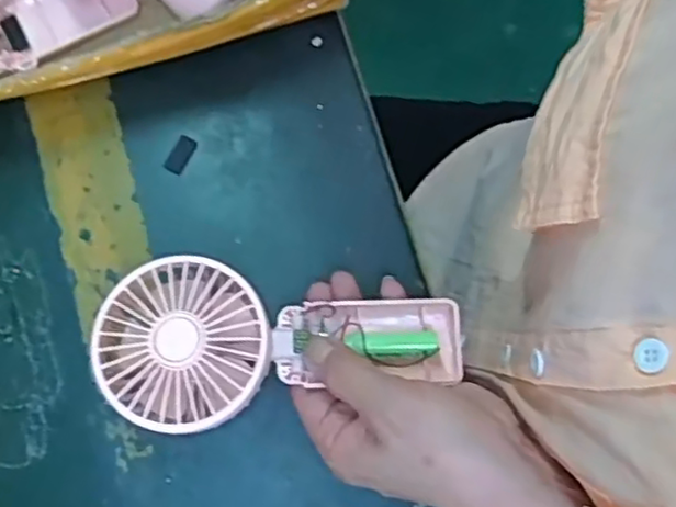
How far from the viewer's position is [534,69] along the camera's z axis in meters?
1.209

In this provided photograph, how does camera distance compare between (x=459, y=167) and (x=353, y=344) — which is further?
(x=459, y=167)

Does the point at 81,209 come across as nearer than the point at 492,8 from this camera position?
Yes

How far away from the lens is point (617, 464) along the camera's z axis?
282 millimetres

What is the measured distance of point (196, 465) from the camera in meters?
0.399

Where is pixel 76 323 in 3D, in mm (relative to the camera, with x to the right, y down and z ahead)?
(-146, 39, 412)

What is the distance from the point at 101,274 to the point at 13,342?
60 mm

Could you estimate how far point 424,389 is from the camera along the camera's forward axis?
1.130 ft

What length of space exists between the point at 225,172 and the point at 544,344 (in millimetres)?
212

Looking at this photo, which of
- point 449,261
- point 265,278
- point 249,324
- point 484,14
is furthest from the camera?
point 484,14

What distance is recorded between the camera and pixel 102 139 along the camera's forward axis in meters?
0.435

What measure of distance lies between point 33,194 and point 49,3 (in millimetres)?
113

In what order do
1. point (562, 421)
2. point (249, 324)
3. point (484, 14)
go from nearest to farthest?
point (562, 421), point (249, 324), point (484, 14)

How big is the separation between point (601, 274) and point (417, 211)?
32.8 cm

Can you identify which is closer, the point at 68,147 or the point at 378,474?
the point at 378,474

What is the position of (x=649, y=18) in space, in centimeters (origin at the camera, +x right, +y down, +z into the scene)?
(11.9, -9.0, 28.1)

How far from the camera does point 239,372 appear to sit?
0.366 meters

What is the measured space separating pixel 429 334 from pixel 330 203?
98 mm

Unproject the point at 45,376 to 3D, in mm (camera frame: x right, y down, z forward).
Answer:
(-161, 68, 405)

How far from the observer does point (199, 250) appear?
1.392ft

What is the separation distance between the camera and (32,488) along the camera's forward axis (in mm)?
392

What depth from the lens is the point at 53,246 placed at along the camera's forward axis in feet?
1.381

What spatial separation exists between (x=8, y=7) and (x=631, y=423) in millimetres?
397
